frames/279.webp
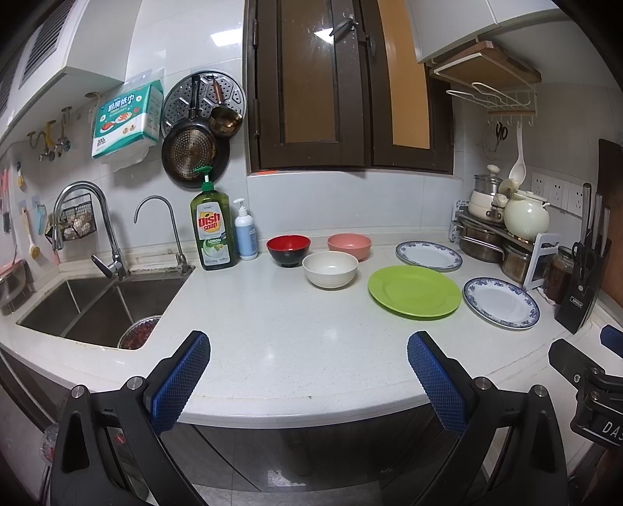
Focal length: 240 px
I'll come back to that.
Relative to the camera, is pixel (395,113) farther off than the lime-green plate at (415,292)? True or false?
true

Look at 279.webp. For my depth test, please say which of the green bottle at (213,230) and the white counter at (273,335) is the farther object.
the green bottle

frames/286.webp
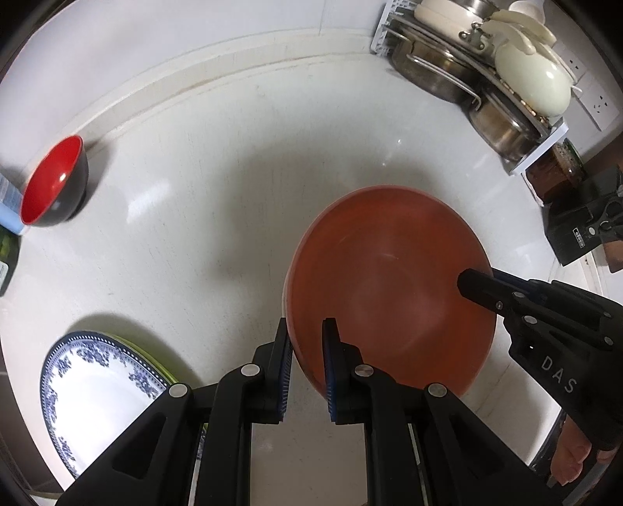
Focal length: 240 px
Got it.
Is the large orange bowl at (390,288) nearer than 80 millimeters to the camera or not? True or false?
false

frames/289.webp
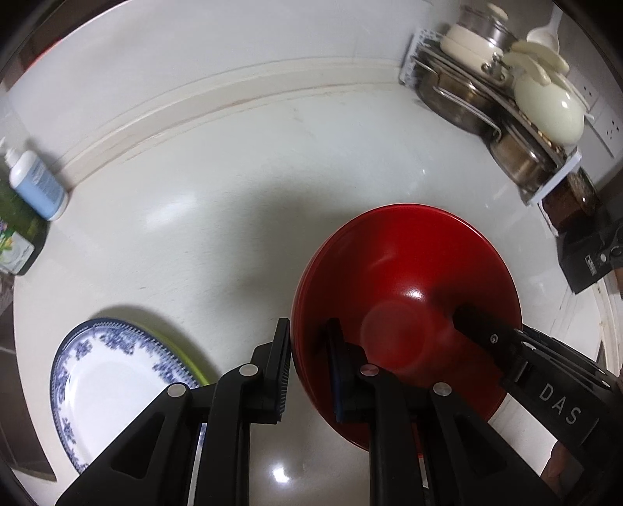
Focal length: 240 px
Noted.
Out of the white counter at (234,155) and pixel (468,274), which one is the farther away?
the white counter at (234,155)

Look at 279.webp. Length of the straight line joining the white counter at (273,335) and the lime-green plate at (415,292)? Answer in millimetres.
313 millimeters

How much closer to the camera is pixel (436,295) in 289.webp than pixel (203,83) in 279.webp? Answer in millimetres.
354 millimeters

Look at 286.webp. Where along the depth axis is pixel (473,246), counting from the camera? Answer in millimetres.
121 millimeters

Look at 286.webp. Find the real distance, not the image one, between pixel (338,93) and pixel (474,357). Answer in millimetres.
350 millimeters

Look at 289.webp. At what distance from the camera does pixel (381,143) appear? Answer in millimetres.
292 millimeters

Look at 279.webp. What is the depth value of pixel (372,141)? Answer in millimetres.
689 millimeters

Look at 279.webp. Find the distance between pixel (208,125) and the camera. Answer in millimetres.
529 millimeters

